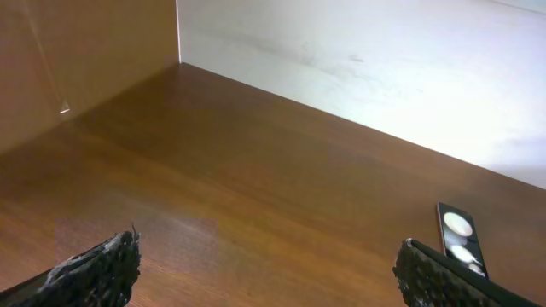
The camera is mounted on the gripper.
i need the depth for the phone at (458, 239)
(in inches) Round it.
~21 in
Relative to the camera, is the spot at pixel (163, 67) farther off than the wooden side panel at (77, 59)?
yep
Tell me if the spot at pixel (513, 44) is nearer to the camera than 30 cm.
nope
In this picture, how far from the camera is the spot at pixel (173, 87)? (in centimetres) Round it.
~75 cm
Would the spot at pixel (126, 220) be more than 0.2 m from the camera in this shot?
yep
